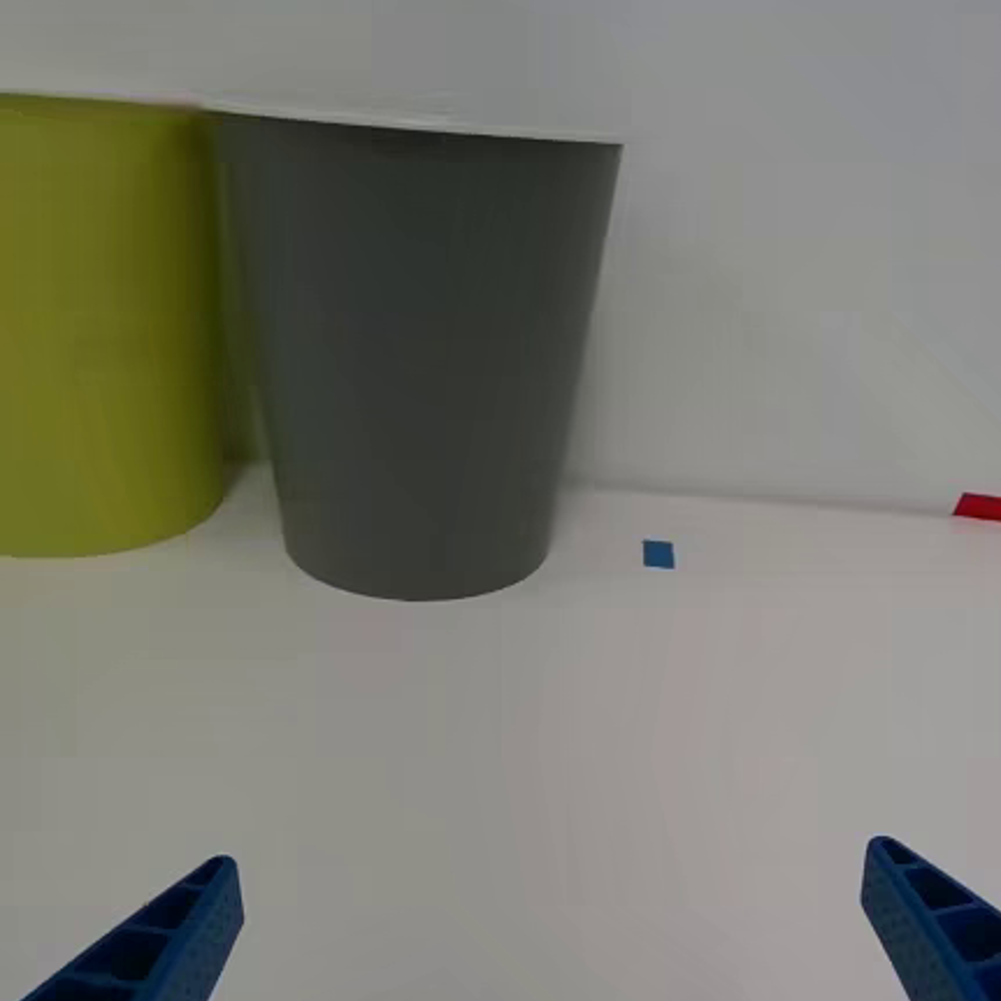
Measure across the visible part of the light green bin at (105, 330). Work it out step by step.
Real size ≈ 22.9 cm
Edge pixels: (111, 103), (111, 551)
Size in the image = 551 - 103 = 448 px
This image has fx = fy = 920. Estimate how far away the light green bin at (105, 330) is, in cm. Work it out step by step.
Depth = focal length * real size / size in the image = 920 * 22.9 / 448 = 47.0 cm
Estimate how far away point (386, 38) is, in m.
0.525
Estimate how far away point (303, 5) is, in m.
0.518
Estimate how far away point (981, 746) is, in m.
0.417
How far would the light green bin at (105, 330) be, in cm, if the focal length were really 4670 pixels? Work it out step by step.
Depth = focal length * real size / size in the image = 4670 * 22.9 / 448 = 238.7 cm
